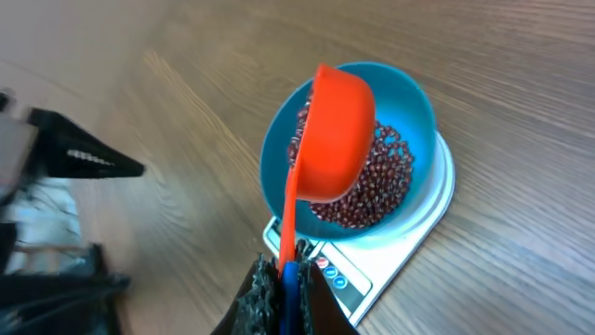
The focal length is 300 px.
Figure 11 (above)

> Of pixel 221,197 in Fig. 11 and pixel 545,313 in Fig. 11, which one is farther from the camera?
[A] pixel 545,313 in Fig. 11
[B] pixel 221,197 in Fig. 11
B
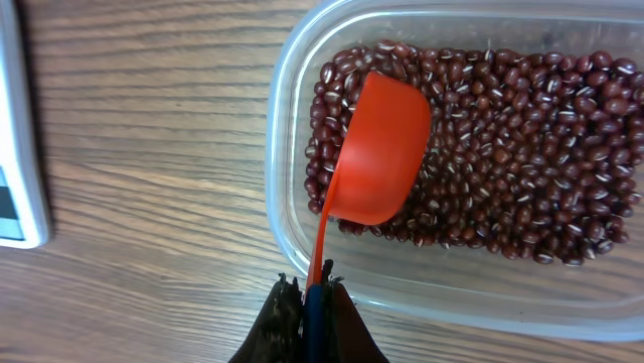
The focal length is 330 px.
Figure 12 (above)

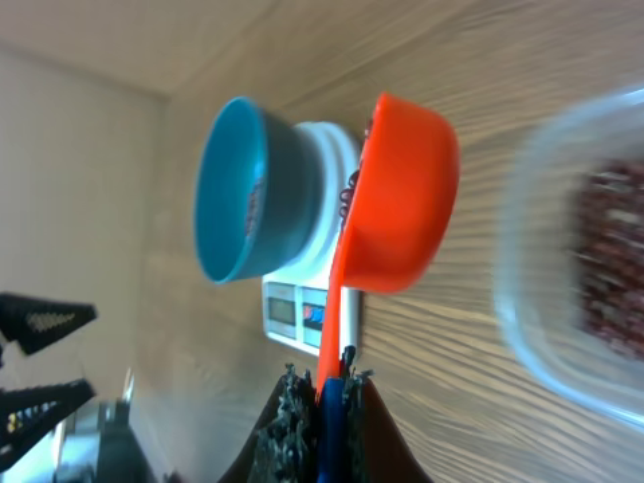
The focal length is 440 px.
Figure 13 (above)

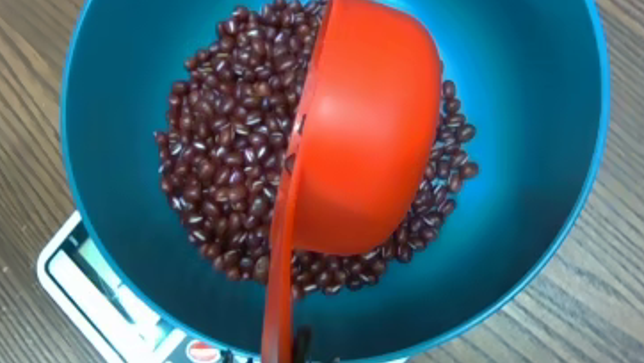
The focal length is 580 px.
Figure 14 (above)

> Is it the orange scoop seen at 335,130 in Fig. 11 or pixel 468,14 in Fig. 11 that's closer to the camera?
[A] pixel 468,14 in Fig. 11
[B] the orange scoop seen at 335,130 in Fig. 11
B
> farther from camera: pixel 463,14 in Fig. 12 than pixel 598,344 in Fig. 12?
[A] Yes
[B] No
B
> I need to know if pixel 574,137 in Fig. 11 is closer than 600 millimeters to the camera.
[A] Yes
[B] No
A
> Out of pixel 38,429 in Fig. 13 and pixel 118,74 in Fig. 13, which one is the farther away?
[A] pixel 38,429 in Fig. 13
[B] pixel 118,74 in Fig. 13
B
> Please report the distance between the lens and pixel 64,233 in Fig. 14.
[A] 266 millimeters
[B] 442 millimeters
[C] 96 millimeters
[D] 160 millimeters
A
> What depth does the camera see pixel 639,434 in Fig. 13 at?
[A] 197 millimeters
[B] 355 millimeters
A
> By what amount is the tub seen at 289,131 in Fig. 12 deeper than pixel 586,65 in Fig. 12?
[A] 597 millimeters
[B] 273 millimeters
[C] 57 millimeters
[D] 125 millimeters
C
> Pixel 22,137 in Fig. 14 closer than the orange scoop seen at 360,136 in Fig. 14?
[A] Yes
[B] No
B
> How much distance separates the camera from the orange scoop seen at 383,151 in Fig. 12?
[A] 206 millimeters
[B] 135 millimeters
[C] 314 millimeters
B
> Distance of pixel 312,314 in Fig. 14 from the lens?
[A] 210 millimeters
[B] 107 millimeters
A
